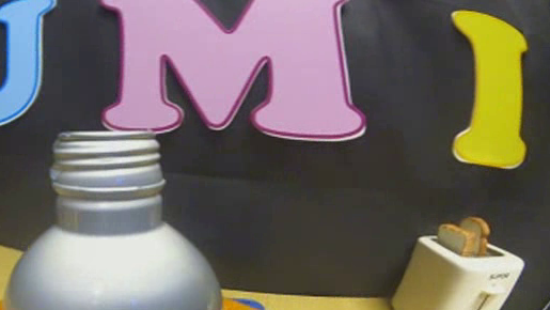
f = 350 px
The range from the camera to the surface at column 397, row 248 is 53.9 centimetres.
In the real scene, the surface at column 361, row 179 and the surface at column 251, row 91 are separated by 21.9 centimetres, point to point.
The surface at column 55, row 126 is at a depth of 51.4 centimetres.
